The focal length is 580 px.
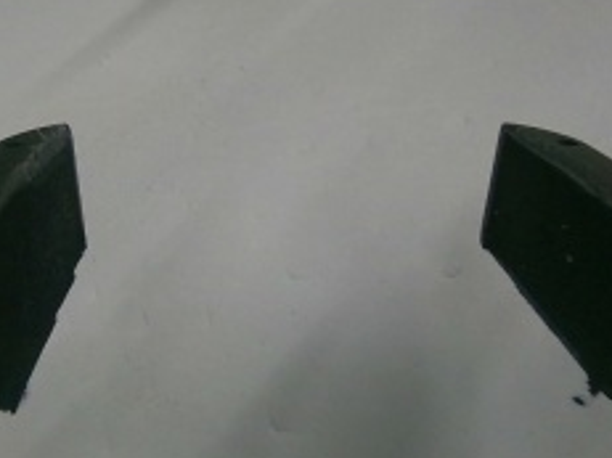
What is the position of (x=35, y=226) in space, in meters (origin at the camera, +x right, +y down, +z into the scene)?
(-0.043, 0.000, 0.088)

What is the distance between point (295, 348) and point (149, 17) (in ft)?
0.50

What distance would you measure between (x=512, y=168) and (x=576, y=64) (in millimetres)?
84

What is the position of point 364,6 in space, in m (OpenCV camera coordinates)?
(0.020, -0.077, 0.197)

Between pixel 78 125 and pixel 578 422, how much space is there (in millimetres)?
168

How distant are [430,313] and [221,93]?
10.0 cm

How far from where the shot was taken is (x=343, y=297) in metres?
0.14

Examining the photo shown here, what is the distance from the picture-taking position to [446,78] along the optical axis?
171mm

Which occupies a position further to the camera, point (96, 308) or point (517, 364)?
point (96, 308)

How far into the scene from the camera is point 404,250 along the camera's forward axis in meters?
0.14

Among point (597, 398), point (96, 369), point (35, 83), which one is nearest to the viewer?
point (597, 398)

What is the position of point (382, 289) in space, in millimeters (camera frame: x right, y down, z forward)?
(18, 14, 138)

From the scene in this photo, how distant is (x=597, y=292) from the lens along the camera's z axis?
8.5 cm

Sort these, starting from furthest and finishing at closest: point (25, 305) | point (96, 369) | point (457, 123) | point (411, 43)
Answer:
point (411, 43), point (457, 123), point (96, 369), point (25, 305)

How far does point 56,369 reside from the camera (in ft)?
0.47

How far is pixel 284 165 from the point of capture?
16.5 cm

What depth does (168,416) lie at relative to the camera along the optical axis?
0.13 m

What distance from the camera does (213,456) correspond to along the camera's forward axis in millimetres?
124

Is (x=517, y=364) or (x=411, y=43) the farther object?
(x=411, y=43)

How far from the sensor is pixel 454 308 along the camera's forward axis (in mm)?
133

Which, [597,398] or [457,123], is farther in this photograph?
[457,123]

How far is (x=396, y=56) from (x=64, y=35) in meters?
0.14
